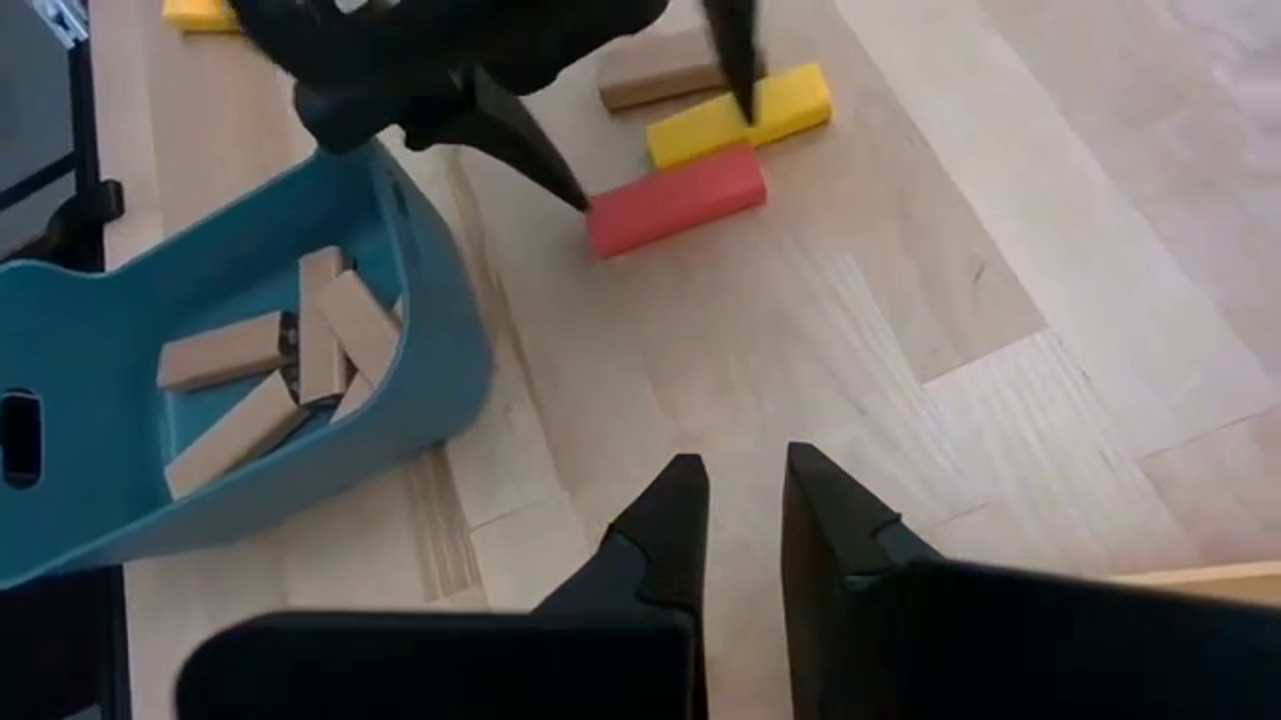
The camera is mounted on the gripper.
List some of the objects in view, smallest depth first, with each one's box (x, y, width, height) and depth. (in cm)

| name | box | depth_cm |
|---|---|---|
| red wooden block | [586, 144, 181, 114] | 26.2 |
| natural wood block | [318, 270, 82, 116] | 27.6 |
| natural wood block | [330, 374, 44, 50] | 28.0 |
| natural wood block | [298, 246, 52, 158] | 28.5 |
| natural wood block | [166, 372, 142, 126] | 29.1 |
| natural wood block | [598, 28, 127, 84] | 29.2 |
| natural wood block | [156, 312, 142, 78] | 30.1 |
| teal plastic bin | [0, 142, 492, 446] | 30.5 |

